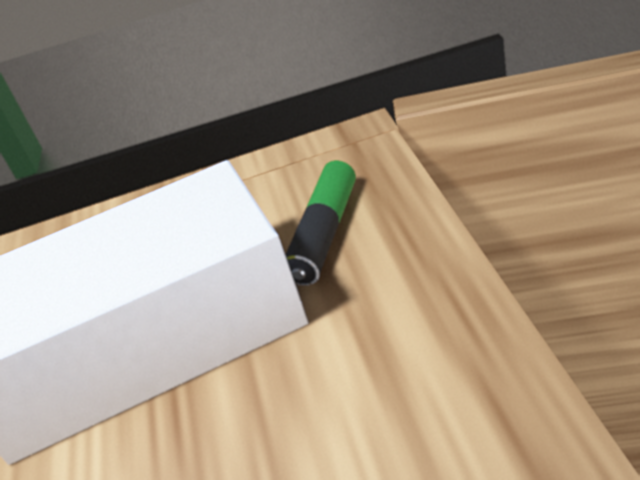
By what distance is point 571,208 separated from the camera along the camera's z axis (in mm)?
279

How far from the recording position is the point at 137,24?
177.42 inches

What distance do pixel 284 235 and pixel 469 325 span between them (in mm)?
67

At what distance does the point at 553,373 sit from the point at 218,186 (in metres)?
0.092

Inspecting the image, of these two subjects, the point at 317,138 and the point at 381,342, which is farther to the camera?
the point at 317,138

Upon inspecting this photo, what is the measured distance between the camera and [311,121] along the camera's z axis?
118.9cm

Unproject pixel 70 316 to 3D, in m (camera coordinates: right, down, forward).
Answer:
(-0.055, 0.017, 0.163)

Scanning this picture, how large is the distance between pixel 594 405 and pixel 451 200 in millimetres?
144

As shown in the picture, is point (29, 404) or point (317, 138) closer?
point (29, 404)

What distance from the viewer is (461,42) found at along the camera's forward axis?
3352mm

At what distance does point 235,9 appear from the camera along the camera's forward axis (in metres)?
4.321

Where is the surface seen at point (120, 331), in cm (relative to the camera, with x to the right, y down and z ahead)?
(-4.5, 2.1, 16.7)

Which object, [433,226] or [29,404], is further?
[433,226]

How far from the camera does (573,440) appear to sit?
0.481 feet

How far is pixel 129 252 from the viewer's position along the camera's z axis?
0.176 meters

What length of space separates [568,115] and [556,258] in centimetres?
6.5

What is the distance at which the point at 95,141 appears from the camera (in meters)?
3.433
